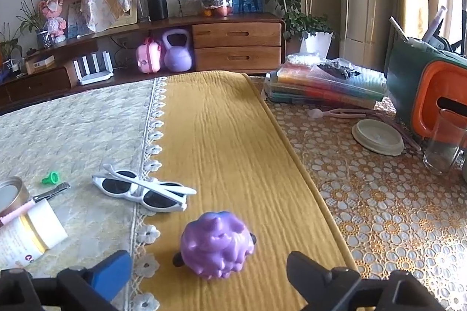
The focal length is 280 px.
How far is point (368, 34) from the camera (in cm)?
120.3
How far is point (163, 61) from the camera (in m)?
1.54
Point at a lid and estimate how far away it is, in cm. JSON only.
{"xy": [377, 137], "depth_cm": 33.7}
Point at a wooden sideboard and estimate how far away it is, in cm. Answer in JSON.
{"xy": [235, 41], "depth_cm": 139.2}
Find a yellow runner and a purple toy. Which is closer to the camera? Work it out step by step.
Yellow runner: at (227, 145), depth ≈ 34.6 cm
Purple toy: at (216, 250), depth ≈ 17.8 cm
Compare the depths: 17.8 < 34.6
Closer: purple toy
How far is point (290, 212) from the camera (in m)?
0.26
